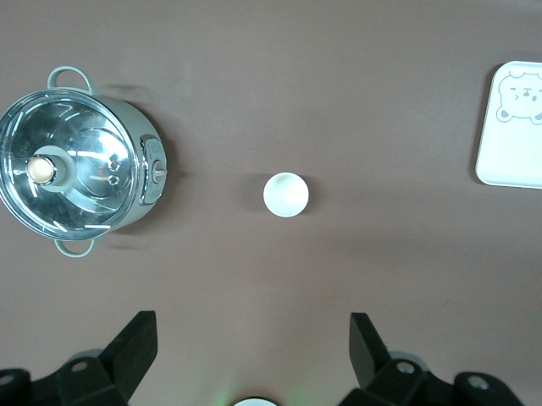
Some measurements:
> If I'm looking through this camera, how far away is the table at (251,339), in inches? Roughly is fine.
28in
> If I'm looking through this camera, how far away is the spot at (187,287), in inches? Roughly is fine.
27in
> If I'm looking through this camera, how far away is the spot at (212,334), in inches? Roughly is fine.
28in
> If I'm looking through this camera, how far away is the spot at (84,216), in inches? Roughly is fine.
23in
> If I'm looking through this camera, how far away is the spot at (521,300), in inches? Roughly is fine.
26in
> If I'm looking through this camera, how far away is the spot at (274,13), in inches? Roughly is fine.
23in
